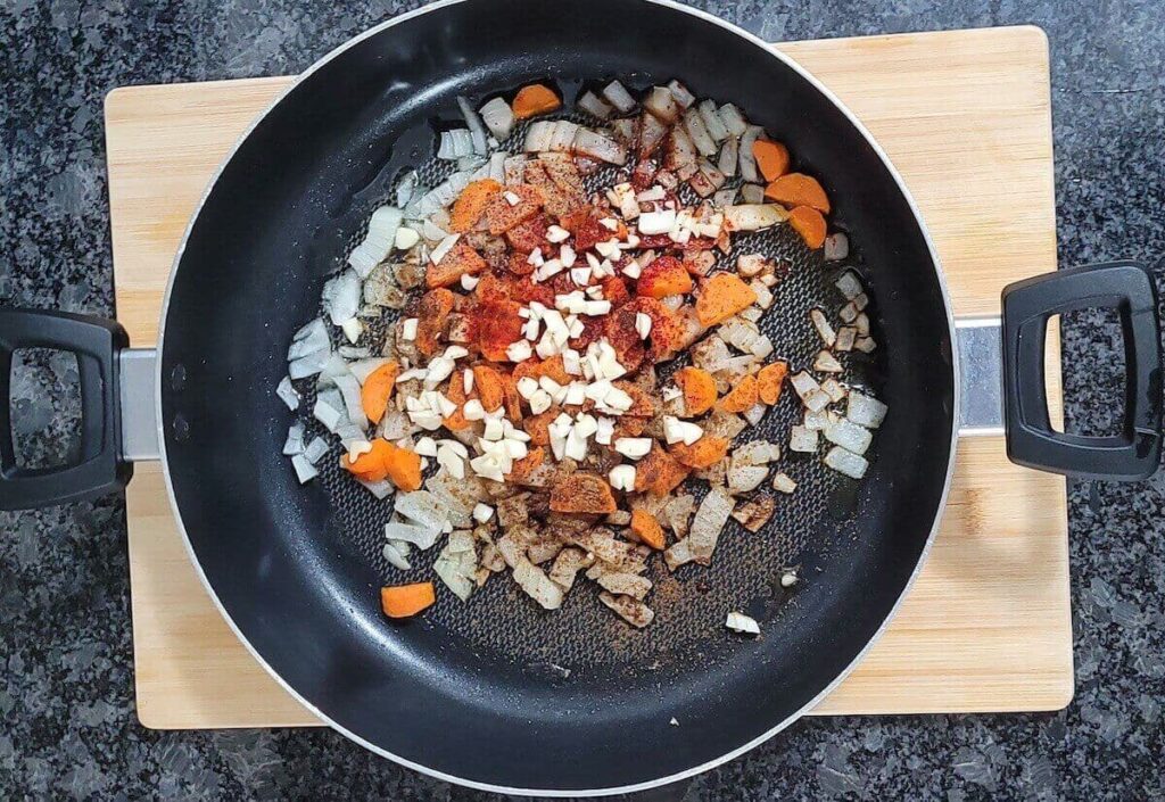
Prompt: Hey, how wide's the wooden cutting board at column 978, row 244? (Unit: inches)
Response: approx. 13 in

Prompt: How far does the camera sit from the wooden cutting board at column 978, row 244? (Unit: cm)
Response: approx. 50 cm

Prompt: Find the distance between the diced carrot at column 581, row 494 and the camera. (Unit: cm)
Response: approx. 51 cm

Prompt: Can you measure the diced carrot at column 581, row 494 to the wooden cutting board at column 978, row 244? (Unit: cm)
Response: approx. 17 cm

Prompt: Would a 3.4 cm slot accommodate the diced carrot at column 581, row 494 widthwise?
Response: yes

